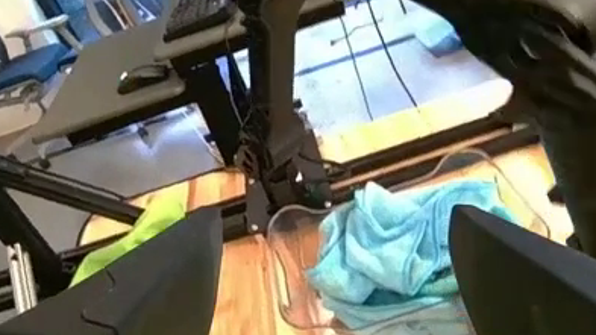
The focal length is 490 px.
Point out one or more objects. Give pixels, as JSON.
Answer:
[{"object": "clear bin", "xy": [296, 278]}]

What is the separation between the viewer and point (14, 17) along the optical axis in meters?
3.265

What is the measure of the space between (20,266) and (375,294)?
0.490 meters

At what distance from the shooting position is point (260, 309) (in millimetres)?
602

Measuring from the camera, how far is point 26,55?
3.104 metres

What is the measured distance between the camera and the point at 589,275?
7.3cm

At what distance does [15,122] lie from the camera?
319.0cm

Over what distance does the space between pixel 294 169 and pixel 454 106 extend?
12.33 inches

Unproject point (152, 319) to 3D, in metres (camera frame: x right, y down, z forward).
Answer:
(-0.020, 0.021, 0.069)

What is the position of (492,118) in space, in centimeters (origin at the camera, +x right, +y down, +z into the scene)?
(29.0, -7.3, 73.1)

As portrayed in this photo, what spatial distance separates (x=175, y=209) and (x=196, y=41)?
1.601 ft

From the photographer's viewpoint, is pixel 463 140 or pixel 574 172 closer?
pixel 574 172

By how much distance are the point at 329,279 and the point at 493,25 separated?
297mm

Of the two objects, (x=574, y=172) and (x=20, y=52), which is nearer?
(x=574, y=172)

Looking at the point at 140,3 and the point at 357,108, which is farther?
the point at 140,3

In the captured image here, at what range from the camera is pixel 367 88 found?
271.2 centimetres

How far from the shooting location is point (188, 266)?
82mm

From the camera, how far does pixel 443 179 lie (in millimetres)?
684
